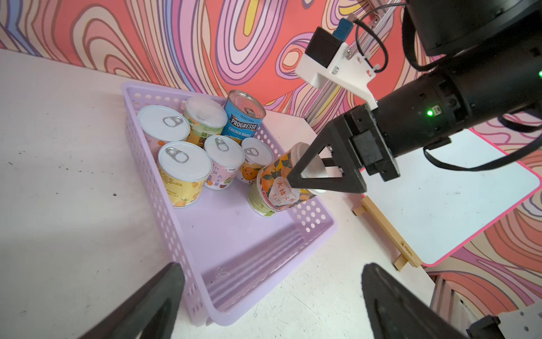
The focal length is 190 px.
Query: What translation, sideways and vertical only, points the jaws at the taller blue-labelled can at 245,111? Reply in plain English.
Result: Getting the TCP in line with the taller blue-labelled can at 245,111 takes 5.1 centimetres to the left and 1.0 centimetres up.
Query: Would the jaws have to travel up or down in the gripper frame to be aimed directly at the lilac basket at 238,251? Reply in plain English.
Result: In gripper coordinates, pointing straight at the lilac basket at 238,251 requires the gripper to move down.
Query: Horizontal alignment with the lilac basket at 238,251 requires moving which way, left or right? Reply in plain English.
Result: Measured against the claw, the lilac basket lies left.
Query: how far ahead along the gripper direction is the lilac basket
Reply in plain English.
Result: Moving straight along its axis, the tool tip reaches the level of the lilac basket after 14.5 centimetres.
